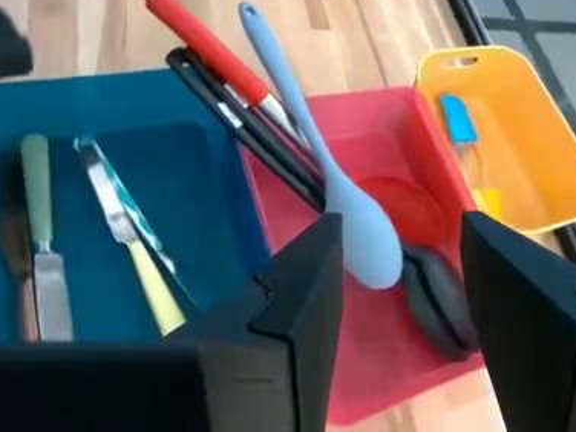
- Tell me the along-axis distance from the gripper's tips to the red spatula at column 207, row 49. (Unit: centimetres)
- 28.8 centimeters.
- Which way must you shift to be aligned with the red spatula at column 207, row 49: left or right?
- Left.
